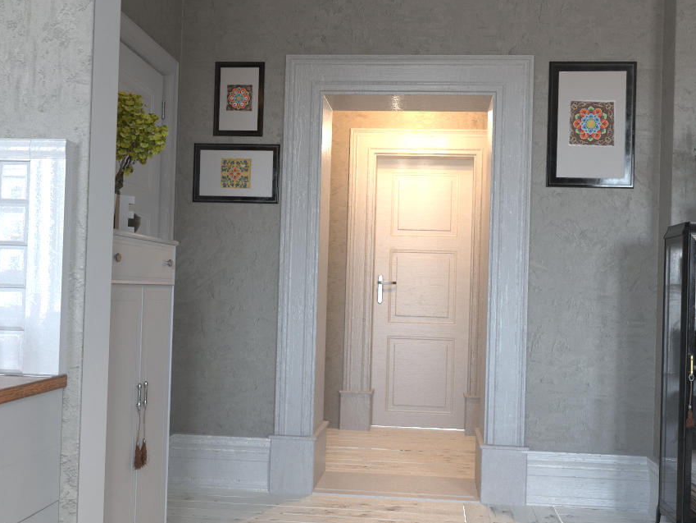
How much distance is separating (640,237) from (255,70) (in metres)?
2.29

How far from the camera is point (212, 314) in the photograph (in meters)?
4.07

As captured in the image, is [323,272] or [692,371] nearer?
[692,371]

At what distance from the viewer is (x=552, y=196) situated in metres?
3.88

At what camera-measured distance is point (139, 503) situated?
2631 millimetres

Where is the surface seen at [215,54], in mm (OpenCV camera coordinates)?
(-744, -1158, 4129)

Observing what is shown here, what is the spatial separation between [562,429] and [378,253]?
2.50m

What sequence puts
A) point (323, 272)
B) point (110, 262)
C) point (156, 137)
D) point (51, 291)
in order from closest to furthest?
point (51, 291), point (110, 262), point (156, 137), point (323, 272)

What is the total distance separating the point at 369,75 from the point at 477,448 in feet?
7.16

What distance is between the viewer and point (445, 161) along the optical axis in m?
5.93

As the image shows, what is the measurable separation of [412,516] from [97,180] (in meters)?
2.31

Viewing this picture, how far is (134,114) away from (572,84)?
7.68 ft

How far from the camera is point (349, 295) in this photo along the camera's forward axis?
5790mm

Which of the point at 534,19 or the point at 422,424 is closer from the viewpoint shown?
the point at 534,19

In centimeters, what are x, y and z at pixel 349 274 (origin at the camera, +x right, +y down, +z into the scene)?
(1, 11, 580)

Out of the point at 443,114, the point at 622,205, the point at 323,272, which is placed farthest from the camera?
the point at 443,114

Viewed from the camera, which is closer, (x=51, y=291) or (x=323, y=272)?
(x=51, y=291)

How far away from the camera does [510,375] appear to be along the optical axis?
3.85 m

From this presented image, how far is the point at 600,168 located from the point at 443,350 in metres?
2.42

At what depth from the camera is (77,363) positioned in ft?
6.84

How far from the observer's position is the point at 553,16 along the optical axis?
3.92m

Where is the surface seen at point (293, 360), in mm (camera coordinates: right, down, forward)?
(-297, 545, 3987)

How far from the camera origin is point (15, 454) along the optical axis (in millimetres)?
1855
